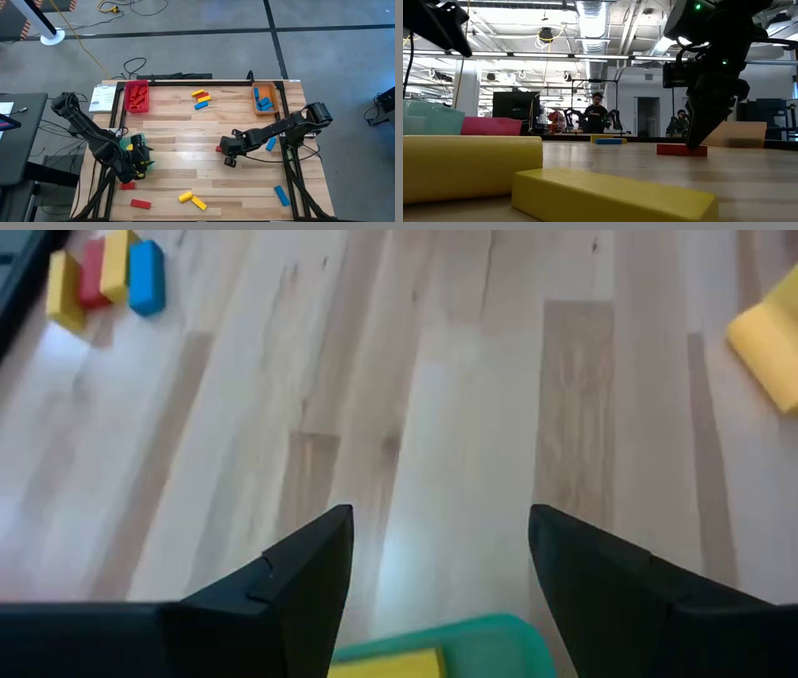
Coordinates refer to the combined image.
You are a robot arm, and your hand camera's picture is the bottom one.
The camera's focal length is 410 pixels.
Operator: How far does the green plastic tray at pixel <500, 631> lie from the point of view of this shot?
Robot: I'd estimate 22 cm.
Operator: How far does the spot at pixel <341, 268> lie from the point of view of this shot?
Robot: I'd estimate 34 cm.
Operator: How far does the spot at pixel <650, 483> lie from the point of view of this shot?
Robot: I'd estimate 23 cm.
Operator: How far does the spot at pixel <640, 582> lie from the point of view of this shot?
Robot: I'd estimate 6 cm.
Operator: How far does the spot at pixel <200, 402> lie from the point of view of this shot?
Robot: I'd estimate 32 cm.
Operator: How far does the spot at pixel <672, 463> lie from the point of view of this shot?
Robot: I'd estimate 23 cm.
